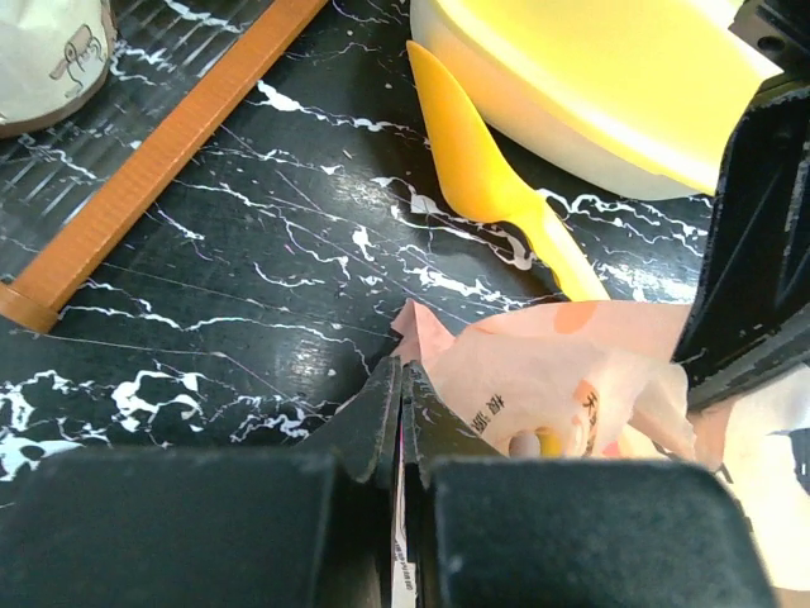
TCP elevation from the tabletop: 5 inches
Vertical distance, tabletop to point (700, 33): 6 inches
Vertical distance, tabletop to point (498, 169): 2 inches
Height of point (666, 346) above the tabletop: 7 inches
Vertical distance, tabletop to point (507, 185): 2 inches
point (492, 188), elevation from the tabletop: 2 inches
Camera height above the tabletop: 11 inches
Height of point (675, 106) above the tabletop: 4 inches
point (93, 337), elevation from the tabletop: 0 inches
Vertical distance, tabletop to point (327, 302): 0 inches
